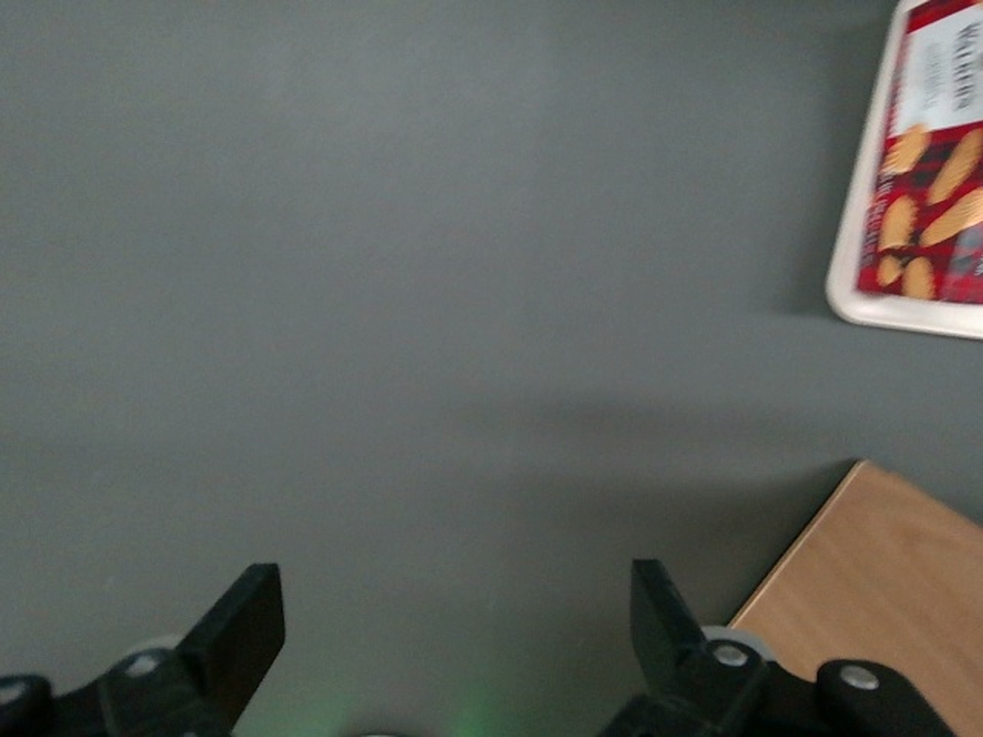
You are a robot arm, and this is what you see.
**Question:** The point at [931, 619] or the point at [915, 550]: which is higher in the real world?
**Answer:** point at [931, 619]

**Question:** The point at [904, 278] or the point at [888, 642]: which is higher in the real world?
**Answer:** point at [888, 642]

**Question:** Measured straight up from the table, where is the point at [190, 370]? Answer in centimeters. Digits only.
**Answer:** 0.0

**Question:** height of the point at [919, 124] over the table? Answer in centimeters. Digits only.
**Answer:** 3.4

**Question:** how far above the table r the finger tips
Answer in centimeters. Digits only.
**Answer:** 36.2

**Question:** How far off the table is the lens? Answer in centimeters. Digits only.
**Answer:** 50.8

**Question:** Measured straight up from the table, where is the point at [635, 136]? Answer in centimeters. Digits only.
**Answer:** 0.0

